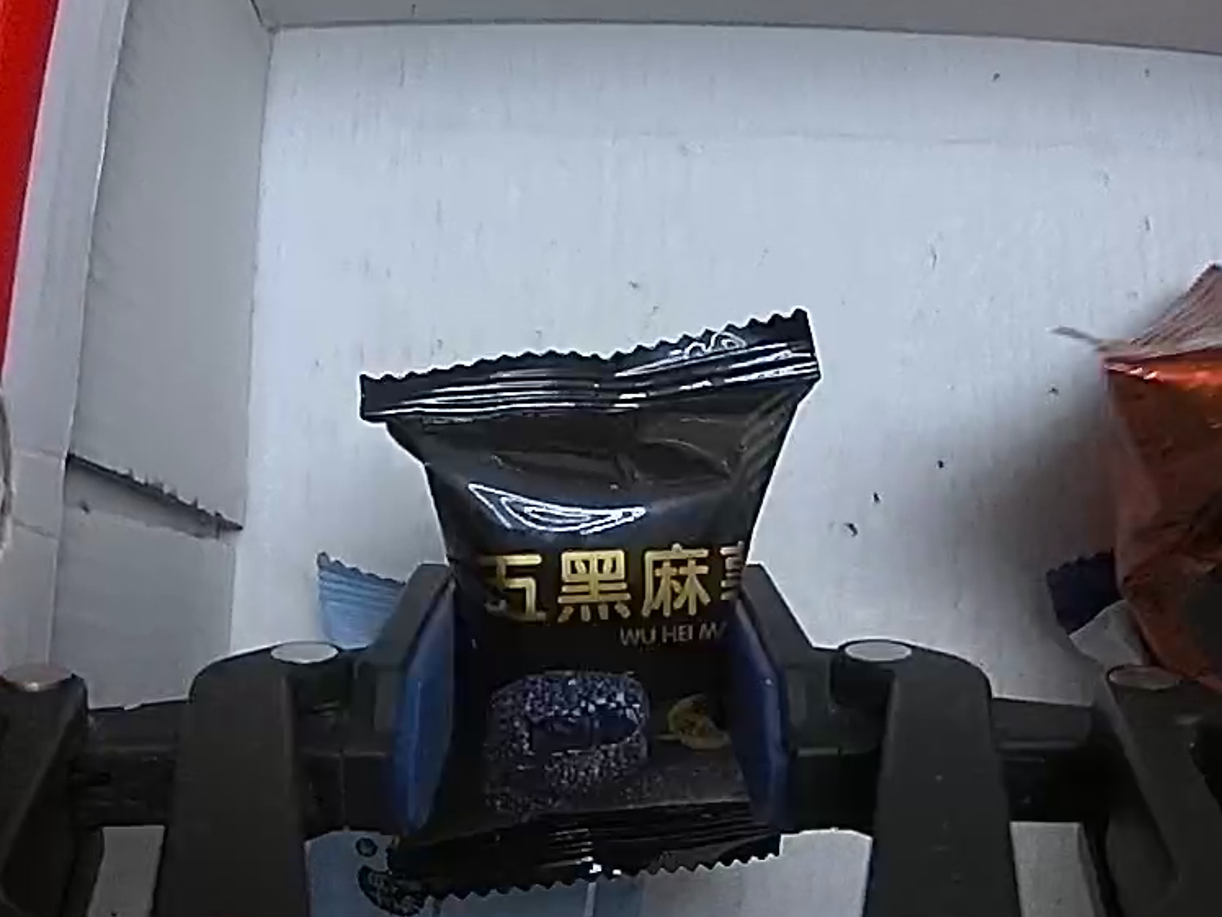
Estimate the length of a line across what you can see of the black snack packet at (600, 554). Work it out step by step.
True size ≈ 6.0 cm
Opposite edges: (587, 357), (623, 867)
Size in pixels = √((623 - 587)² + (867 - 357)²) = 511 px
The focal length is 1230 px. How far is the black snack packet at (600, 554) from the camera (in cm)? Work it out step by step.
Depth = focal length · true size / size in pixels = 1230 · 6.0 / 511 = 14.4 cm
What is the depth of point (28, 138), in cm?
12.2
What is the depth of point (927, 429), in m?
0.214
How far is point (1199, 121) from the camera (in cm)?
22.9
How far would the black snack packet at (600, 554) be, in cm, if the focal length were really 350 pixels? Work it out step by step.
Depth = focal length · true size / size in pixels = 350 · 6.0 / 511 = 4.1 cm
